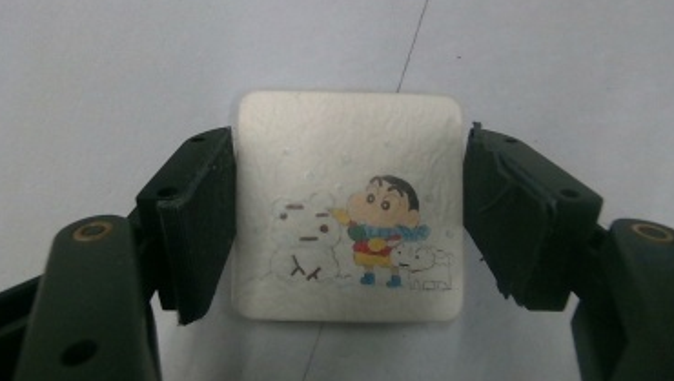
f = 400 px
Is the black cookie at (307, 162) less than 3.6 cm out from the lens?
black cookie not visible
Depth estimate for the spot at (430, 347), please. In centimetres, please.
10.2
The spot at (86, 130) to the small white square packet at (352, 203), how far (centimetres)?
7.4
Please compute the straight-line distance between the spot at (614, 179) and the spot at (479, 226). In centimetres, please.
4.8
